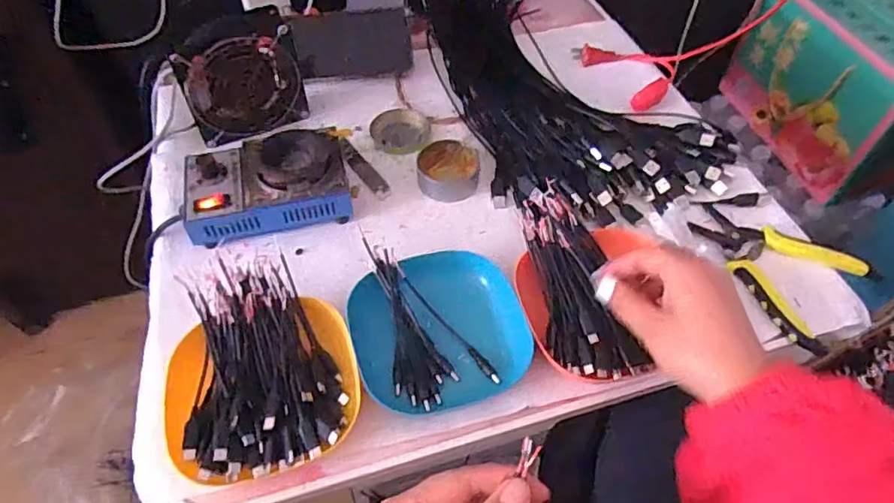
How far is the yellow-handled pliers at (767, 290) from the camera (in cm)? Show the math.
Edges: (688, 223), (881, 280)
Actual size across the view ≈ 18.2 cm
Apparent size = √((881 − 688)² + (280 − 223)²) = 201 px
Focal length ≈ 570 px
Distance from the camera = focal length × actual size / apparent size = 570 × 18.2 / 201 = 51.6 cm
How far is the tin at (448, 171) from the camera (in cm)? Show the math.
Edges: (416, 170), (480, 170)
Actual size across the view ≈ 6.5 cm
Apparent size = 480 − 416 = 64 px
Distance from the camera = focal length × actual size / apparent size = 570 × 6.5 / 64 = 57.9 cm
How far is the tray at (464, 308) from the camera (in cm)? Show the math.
Edges: (356, 358), (523, 310)
Actual size across the view ≈ 14.4 cm
Apparent size = √((523 − 356)² + (358 − 310)²) = 174 px
Distance from the camera = focal length × actual size / apparent size = 570 × 14.4 / 174 = 47.2 cm
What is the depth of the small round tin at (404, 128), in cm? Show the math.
Edges: (369, 132), (432, 132)
Actual size across the view ≈ 7.0 cm
Apparent size = 432 − 369 = 63 px
Distance from the camera = focal length × actual size / apparent size = 570 × 7.0 / 63 = 63.3 cm
